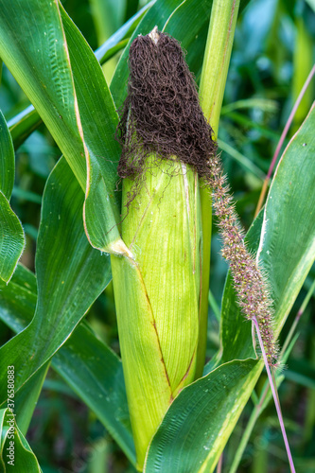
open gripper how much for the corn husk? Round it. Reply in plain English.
roughly 2 inches
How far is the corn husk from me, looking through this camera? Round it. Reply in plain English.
17 inches or so.
